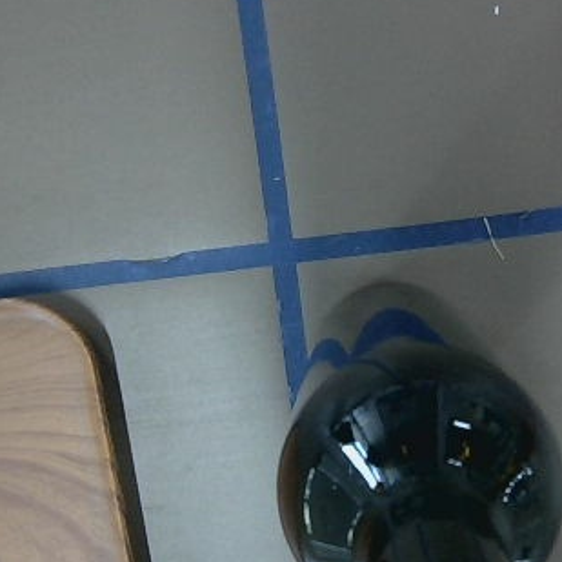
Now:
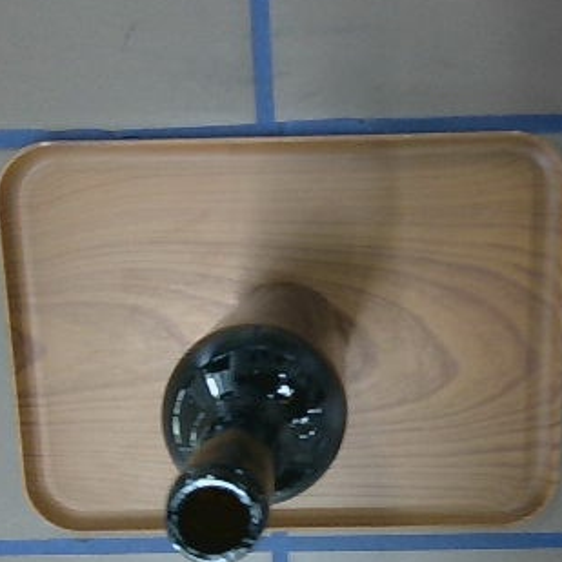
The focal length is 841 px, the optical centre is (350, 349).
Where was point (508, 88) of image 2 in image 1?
[6, 240]
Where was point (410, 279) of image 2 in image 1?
out of view
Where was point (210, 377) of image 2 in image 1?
out of view
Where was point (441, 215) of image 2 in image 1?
out of view
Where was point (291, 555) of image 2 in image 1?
out of view
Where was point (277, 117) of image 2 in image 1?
out of view
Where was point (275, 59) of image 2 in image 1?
out of view
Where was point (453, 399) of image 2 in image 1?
out of view
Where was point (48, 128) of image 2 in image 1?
out of view
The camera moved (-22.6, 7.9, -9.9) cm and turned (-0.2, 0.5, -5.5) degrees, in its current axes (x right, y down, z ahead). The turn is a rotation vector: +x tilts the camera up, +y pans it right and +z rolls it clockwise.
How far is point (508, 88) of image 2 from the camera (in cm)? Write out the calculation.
In image 1: (6, 240)
Lens distortion: small
Without the rotation = (6, 240) rotated by (0.2, -0.5, 5.5) degrees = (9, 204)
Parallax in x = 9 - 508 = -499 px
Pixels from centre = 9 - 350 = -341 px
Depth = (focal length * move right - pixels from centre * move ahead) / parallax = (841 * (-22.6) - (-341) * (-9.9)) / (-499) = (-19006.6 - 3375.9) / (-499) = -22382.5 / (-499) = 44.9 cm
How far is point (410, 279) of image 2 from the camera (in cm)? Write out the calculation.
In image 1: out of view, so can't triangulate
Estimated depth ≈ 47.0 cm
